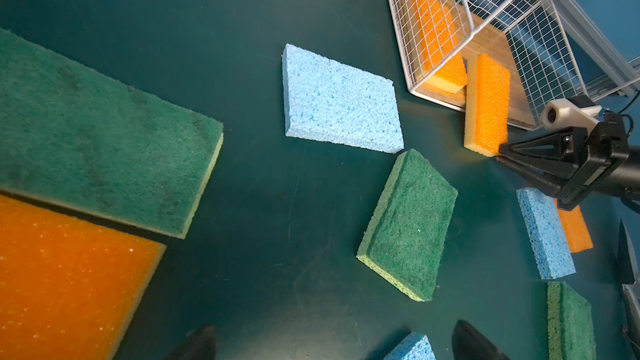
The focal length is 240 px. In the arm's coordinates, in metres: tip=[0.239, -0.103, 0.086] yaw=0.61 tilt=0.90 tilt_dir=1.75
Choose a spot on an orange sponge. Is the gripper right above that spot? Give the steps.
Orange sponge: pixel (76, 269)
Going straight down, the gripper lands at: (282, 301)
Error right in the picture ≈ -0.100 m
Error up in the picture ≈ 0.019 m
Picture right, in the arm's axes = (cos(yaw), sin(yaw)) = (cos(0.61), sin(0.61)) = (0.820, 0.573)
Picture up, in the arm's axes = (-sin(yaw), cos(yaw)) = (-0.573, 0.820)
Move = error right * picture right + error up * picture up = -0.100 * (0.820, 0.573) + 0.019 * (-0.573, 0.820) = (-0.093, -0.042) m
Target = tip + move = (0.239, -0.103) + (-0.093, -0.042) = (0.146, -0.145) m
Length of the move = sqrt((-0.093)^2 + (-0.042)^2) = 0.102 m
Lined up (within 0.02 m)? 0.102 >= 0.02, so no
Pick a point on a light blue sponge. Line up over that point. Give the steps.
Light blue sponge: pixel (548, 242)
Going straight down, the gripper lands at: (282, 301)
Error right in the picture ≈ 0.353 m
Error up in the picture ≈ 0.050 m
Picture right, in the arm's axes = (cos(yaw), sin(yaw)) = (cos(0.61), sin(0.61)) = (0.820, 0.573)
Picture up, in the arm's axes = (-sin(yaw), cos(yaw)) = (-0.573, 0.820)
Move = error right * picture right + error up * picture up = 0.353 * (0.820, 0.573) + 0.050 * (-0.573, 0.820) = (0.261, 0.243) m
Target = tip + move = (0.239, -0.103) + (0.261, 0.243) = (0.500, 0.140) m
Length of the move = sqrt(0.261^2 + 0.243^2) = 0.357 m
Lined up before the move (within 0.02 m)? 0.357 >= 0.02, so no
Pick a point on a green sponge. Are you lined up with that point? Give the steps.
Green sponge: pixel (405, 235)
Going straight down, the gripper lands at: (282, 301)
Error right in the picture ≈ 0.095 m
Error up in the picture ≈ 0.043 m
Picture right, in the arm's axes = (cos(yaw), sin(yaw)) = (cos(0.61), sin(0.61)) = (0.820, 0.573)
Picture up, in the arm's axes = (-sin(yaw), cos(yaw)) = (-0.573, 0.820)
Move = error right * picture right + error up * picture up = 0.095 * (0.820, 0.573) + 0.043 * (-0.573, 0.820) = (0.053, 0.090) m
Target = tip + move = (0.239, -0.103) + (0.053, 0.090) = (0.292, -0.013) m
Length of the move = sqrt(0.053^2 + 0.090^2) = 0.104 m
Lined up (within 0.02 m)? 0.104 >= 0.02, so no
